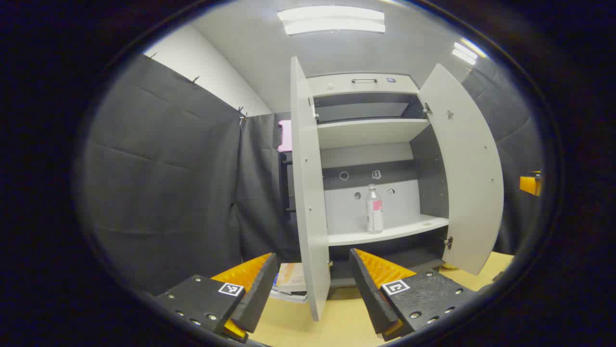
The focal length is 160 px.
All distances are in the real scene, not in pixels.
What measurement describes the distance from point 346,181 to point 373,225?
31.3cm

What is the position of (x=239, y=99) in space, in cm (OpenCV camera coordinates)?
(-96.2, -122.7, 176.6)

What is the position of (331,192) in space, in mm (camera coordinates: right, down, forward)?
(118, 91, 756)

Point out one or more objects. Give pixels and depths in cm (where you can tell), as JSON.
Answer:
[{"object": "bottle", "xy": [374, 209], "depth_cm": 49.4}, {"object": "grey cabinet", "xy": [365, 86], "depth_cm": 51.1}, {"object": "wooden table", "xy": [337, 323]}]

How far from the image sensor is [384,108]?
627 millimetres

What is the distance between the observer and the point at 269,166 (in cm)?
109.8

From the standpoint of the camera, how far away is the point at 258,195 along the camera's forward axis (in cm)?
104.7

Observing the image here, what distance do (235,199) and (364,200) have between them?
2.922 ft

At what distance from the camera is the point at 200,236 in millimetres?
658

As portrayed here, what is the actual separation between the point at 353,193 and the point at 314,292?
23.78 inches

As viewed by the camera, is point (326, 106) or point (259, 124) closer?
point (326, 106)

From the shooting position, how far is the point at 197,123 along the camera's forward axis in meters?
0.757

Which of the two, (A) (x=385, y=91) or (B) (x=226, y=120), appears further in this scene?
(B) (x=226, y=120)

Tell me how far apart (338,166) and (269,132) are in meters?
0.714

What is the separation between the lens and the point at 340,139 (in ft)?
2.217

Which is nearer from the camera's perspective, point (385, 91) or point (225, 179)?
point (385, 91)

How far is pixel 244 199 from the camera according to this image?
3.424ft

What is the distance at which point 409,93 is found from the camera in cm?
47.5
